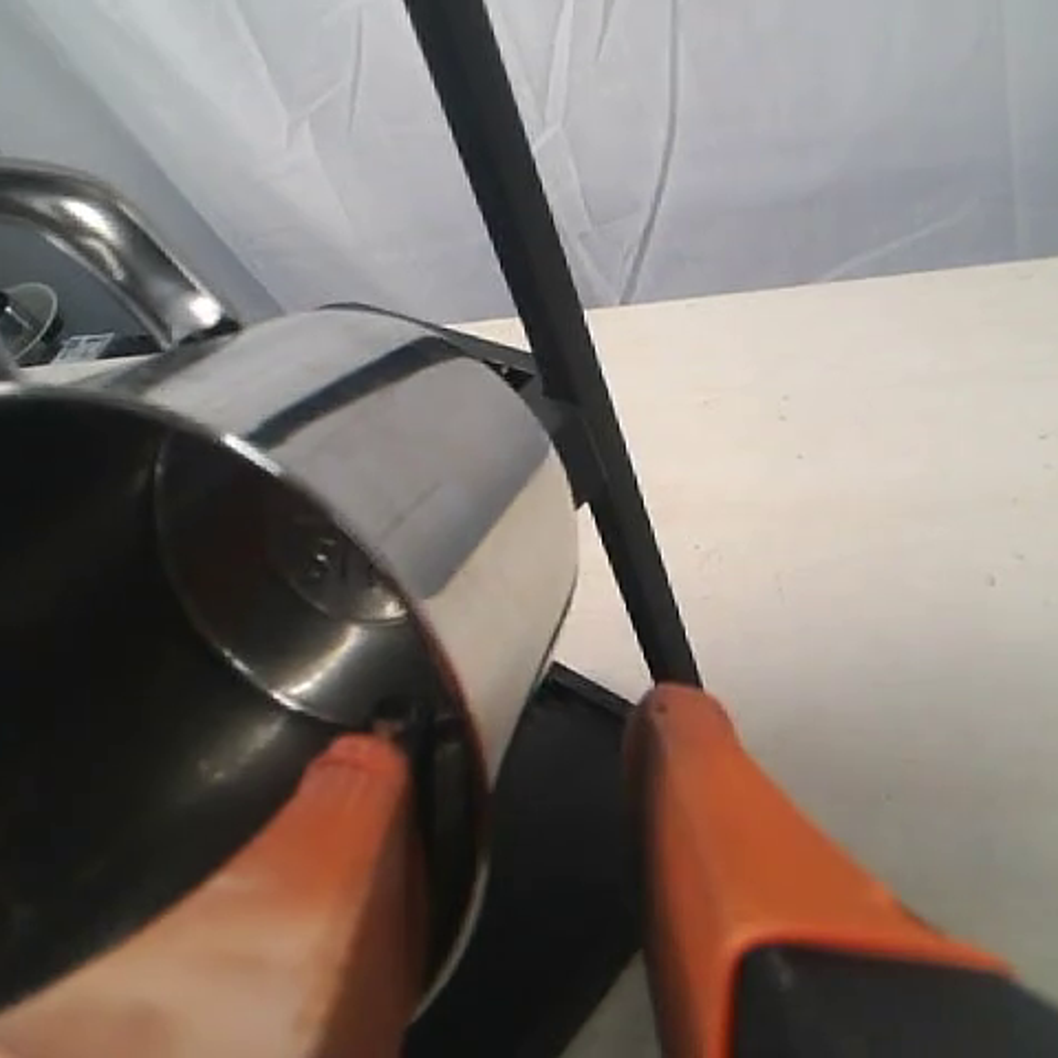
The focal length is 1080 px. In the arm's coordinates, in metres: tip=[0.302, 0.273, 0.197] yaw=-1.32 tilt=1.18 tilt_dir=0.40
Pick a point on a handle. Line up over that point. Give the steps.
Handle: pixel (42, 212)
Spot straight below the gripper: below the image
Gap right in the image: about -0.053 m
Gap up in the image: about 0.063 m
Image right, in the arm's axes = (cos(yaw), sin(yaw)) = (cos(-1.32), sin(-1.32)) = (0.248, -0.969)
Image up, in the arm's axes = (-sin(yaw), cos(yaw)) = (0.969, 0.248)
Move = gap right * image right + gap up * image up = -0.053 * (0.248, -0.969) + 0.063 * (0.969, 0.248) = (0.048, 0.067) m
Target = tip + move = (0.302, 0.273) + (0.048, 0.067) = (0.350, 0.340) m
Length of the move = sqrt(0.048^2 + 0.067^2) = 0.082 m
Lined up before the move (within 0.02 m)? 0.082 >= 0.02, so no
